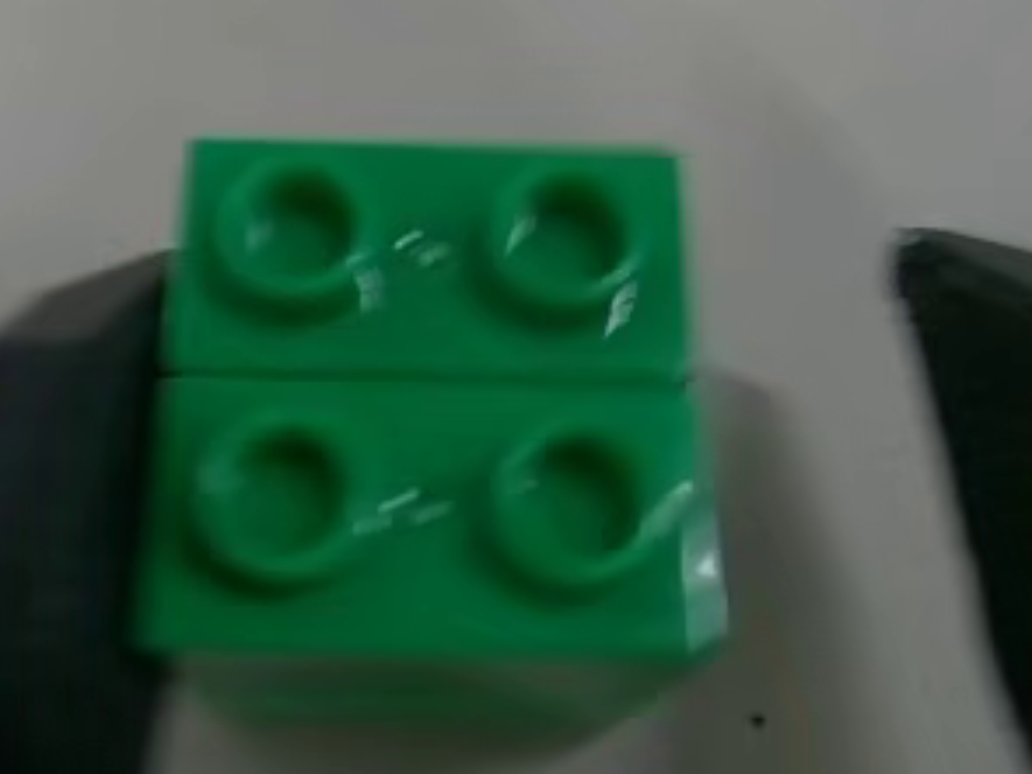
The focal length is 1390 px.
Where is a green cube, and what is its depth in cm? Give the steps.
Pixel: (369, 548)
Edges: (146, 544), (720, 560)
Apparent size = √((720 - 146)² + (560 - 544)²) = 574 px
Physical size ≈ 3.4 cm
Distance = focal length · physical size / apparent size = 1390 · 3.4 / 574 = 8.2 cm
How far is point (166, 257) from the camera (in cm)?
10.2
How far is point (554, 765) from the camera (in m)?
0.105
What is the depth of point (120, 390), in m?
0.086
